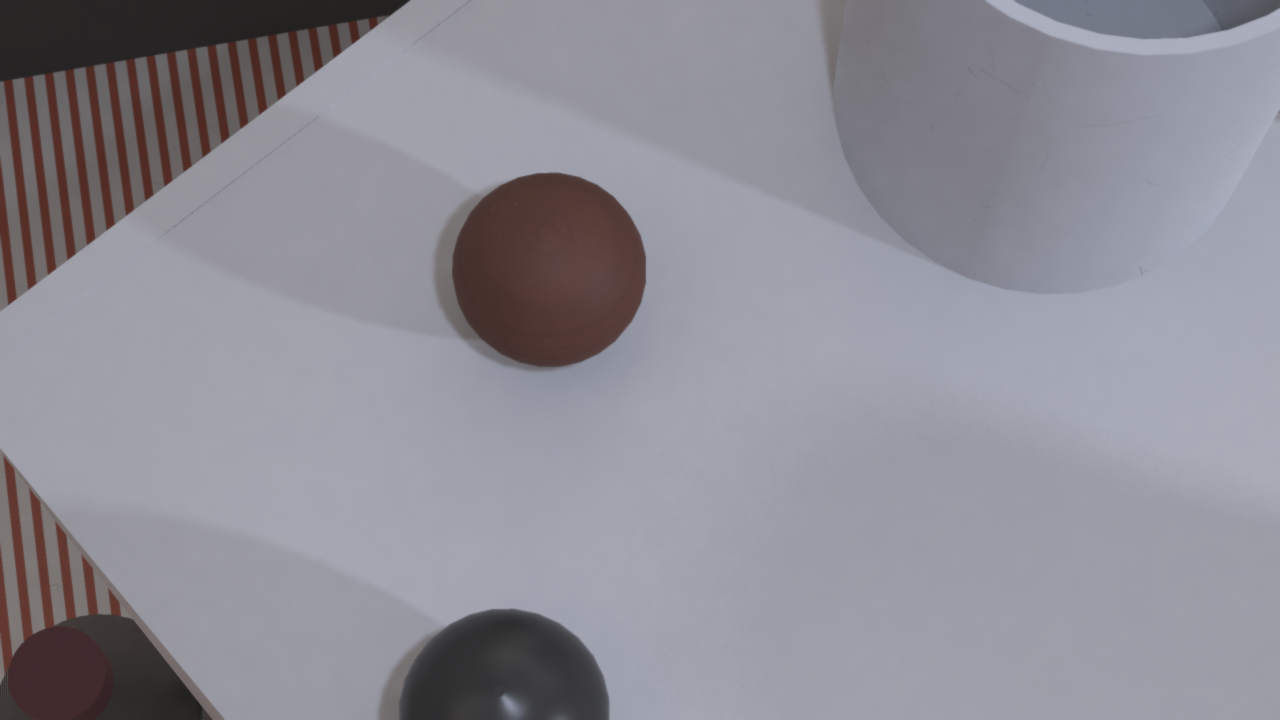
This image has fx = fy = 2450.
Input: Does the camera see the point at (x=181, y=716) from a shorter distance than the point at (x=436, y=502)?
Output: no
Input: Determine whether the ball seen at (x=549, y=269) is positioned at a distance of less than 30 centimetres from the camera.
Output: no
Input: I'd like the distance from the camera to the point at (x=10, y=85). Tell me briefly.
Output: 102.5 centimetres, roughly.
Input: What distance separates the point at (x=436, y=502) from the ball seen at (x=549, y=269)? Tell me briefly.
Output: Around 5.8 centimetres, point to point.
